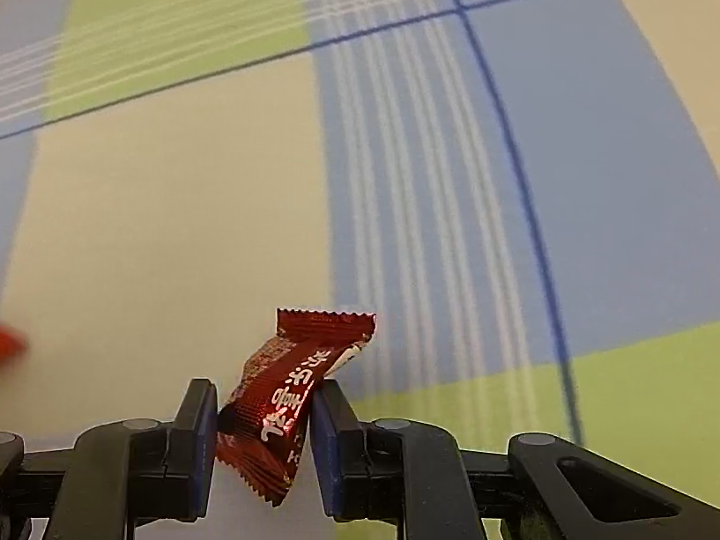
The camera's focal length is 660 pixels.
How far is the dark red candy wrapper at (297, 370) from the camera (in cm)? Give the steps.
True size ~ 4.3 cm
Opposite edges: (240, 477), (329, 312)
Size in the image = sqrt((329 - 240)**2 + (477 - 312)**2) = 187 px
Distance from the camera = focal length * true size / size in the image = 660 * 4.3 / 187 = 15.2 cm
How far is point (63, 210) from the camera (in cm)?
29.2
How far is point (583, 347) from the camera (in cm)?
18.3
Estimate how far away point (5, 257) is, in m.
0.288
